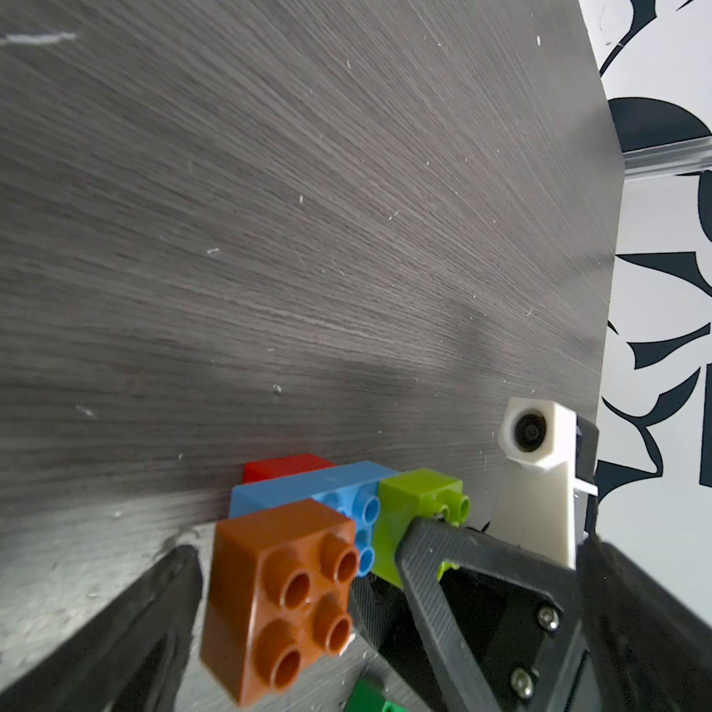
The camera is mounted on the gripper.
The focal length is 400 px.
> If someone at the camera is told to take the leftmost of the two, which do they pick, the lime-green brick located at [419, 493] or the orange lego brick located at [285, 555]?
the orange lego brick
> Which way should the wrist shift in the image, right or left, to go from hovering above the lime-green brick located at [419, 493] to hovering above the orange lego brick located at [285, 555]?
left
